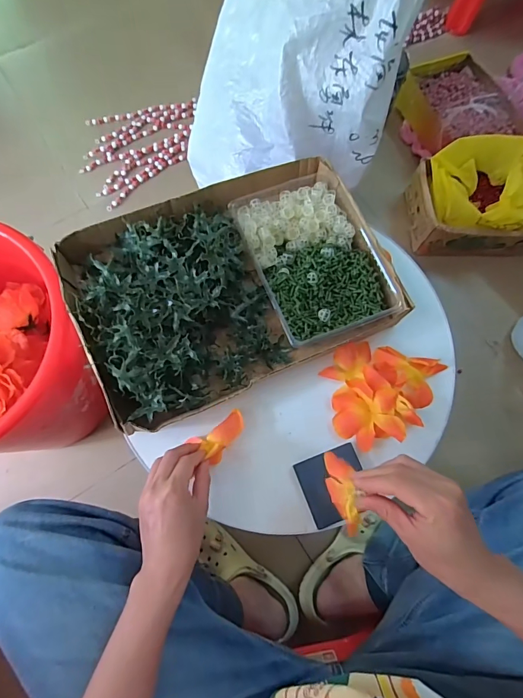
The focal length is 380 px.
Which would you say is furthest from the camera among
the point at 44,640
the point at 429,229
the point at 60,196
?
the point at 60,196

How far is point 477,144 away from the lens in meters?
0.88

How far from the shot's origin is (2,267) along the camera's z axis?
0.67 metres

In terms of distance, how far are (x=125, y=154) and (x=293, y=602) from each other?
3.567 feet

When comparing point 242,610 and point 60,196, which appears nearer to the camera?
point 242,610

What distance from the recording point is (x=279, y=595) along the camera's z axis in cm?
66.1

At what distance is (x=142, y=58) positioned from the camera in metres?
1.10

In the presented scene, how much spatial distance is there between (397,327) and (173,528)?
407 mm

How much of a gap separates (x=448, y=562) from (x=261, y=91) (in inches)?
31.74

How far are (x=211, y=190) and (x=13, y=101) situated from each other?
36.22 inches

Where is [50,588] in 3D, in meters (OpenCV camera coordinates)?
(-0.214, 0.243, 0.390)

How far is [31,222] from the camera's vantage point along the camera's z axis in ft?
3.05

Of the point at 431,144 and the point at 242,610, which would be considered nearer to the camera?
the point at 242,610

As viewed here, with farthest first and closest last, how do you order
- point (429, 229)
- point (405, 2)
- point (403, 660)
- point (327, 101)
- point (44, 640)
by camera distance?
point (429, 229), point (327, 101), point (405, 2), point (403, 660), point (44, 640)

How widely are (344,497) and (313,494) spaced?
0.310 feet

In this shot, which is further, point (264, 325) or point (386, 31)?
point (386, 31)

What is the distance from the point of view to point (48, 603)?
38.5cm

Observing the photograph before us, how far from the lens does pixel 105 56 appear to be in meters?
1.10

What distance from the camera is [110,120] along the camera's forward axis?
1.04 metres

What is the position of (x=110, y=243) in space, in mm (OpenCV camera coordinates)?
(-214, -149, 546)

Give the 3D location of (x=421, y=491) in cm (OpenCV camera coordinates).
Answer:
(13.4, 11.9, 32.2)

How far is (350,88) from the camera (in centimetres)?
64.3

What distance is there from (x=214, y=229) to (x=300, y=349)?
20.3 centimetres
